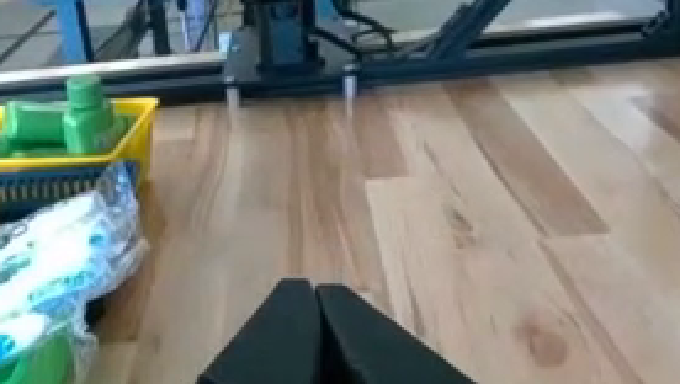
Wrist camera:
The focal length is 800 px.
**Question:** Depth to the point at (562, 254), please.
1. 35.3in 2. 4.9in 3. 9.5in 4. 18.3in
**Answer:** 4.

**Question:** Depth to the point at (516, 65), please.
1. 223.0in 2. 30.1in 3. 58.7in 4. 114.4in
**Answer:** 2.

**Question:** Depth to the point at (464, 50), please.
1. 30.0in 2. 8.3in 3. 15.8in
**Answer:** 1.

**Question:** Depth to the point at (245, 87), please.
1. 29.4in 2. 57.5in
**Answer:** 1.

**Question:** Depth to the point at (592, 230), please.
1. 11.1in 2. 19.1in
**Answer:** 2.

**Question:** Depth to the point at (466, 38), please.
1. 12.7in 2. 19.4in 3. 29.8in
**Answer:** 3.

